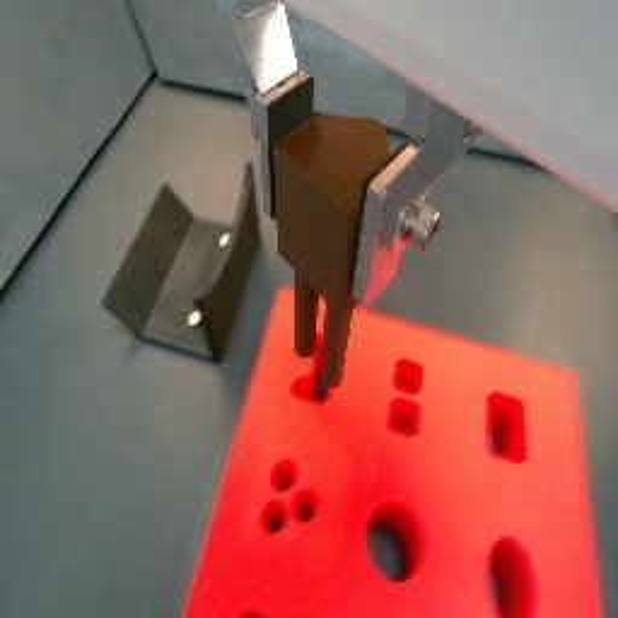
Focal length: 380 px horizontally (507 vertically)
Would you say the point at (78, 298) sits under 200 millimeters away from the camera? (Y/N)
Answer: N.
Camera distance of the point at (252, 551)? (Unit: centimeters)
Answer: 22.9 centimeters or so.
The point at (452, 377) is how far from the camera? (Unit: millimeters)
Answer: The depth is 277 millimeters.
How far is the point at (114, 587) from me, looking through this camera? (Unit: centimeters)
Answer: Maybe 26.5 centimeters.
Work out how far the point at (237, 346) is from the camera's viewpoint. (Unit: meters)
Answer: 0.349 meters.
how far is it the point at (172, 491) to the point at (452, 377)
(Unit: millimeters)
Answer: About 223 millimeters apart.
